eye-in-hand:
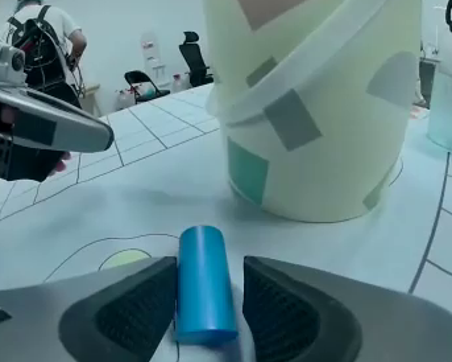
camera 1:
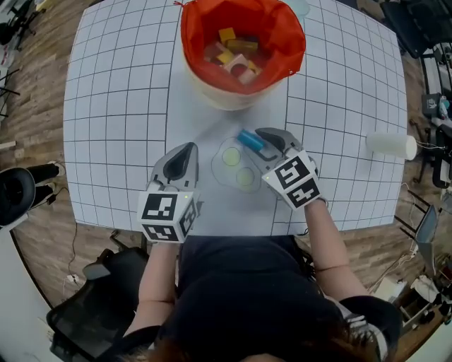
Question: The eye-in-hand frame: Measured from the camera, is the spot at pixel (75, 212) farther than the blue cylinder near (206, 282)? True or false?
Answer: true

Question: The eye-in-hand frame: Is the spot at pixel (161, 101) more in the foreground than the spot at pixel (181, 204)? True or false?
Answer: false

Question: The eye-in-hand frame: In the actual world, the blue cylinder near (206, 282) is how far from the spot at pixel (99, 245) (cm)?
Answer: 11.0cm

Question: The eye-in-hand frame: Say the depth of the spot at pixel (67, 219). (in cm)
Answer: 17.7cm

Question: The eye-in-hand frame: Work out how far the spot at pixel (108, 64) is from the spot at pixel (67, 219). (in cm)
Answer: 337.7cm

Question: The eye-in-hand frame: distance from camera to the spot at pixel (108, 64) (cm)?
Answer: 247.7cm

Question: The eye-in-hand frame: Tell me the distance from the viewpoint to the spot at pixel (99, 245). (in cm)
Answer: 15.1cm

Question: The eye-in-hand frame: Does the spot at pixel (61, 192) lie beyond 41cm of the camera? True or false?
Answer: false

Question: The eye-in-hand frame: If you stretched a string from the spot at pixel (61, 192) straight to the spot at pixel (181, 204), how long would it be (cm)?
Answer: 18.0cm

